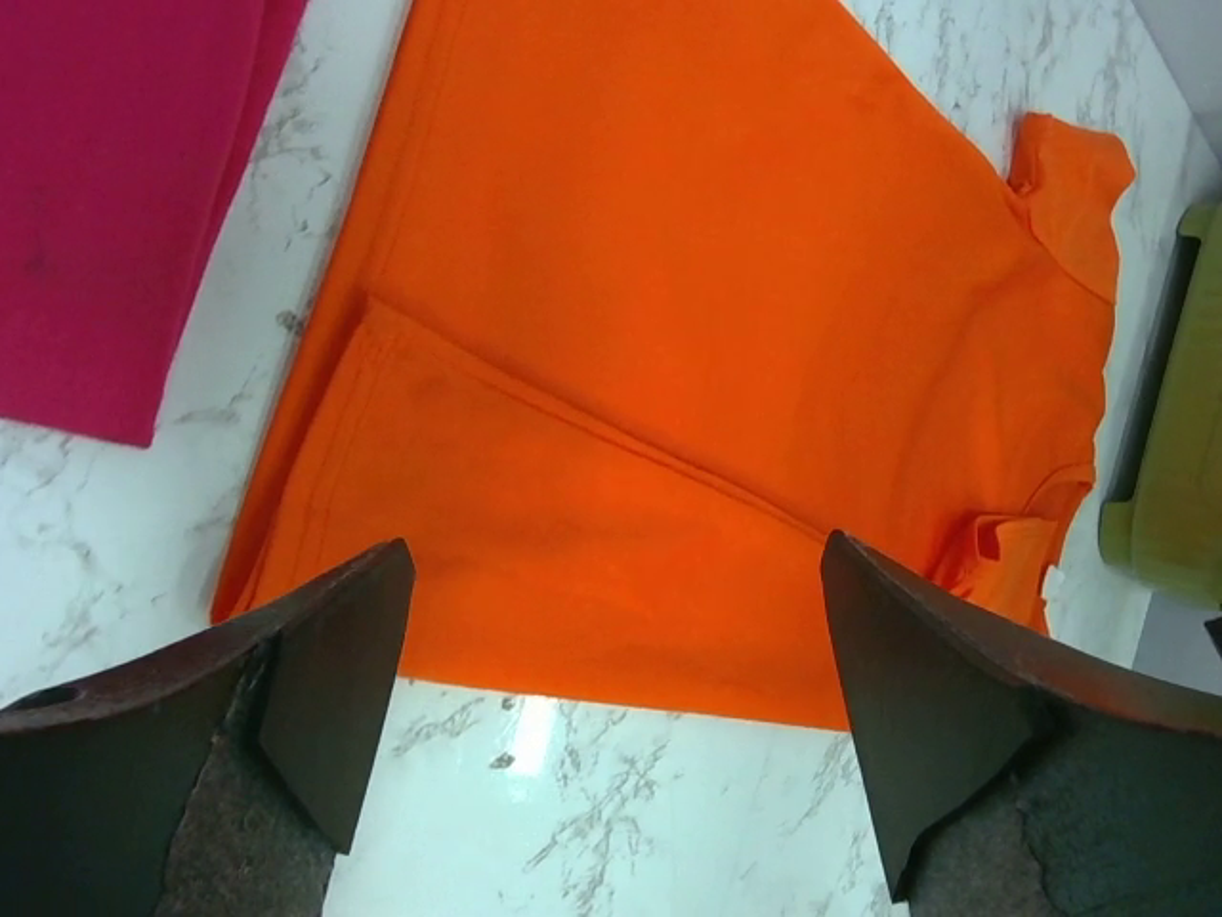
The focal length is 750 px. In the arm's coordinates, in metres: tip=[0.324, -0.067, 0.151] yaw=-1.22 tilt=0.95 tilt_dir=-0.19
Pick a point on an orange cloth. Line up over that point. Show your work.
Orange cloth: at (680, 300)
Spot straight below the gripper: (389, 484)
Offset right in the picture: about 0.127 m
Offset up in the picture: about 0.068 m
Picture right, in the arm's axes = (cos(yaw), sin(yaw)) = (cos(-1.22), sin(-1.22)) = (0.344, -0.939)
Picture up, in the arm's axes = (-sin(yaw), cos(yaw)) = (0.939, 0.344)
Move = offset right * picture right + offset up * picture up = 0.127 * (0.344, -0.939) + 0.068 * (0.939, 0.344) = (0.108, -0.096) m
Goal = tip + move = (0.324, -0.067) + (0.108, -0.096) = (0.432, -0.163) m
Distance to move = sqrt(0.108^2 + (-0.096)^2) = 0.144 m
Already lined up (within 0.02 m)? 0.144 >= 0.02, so no
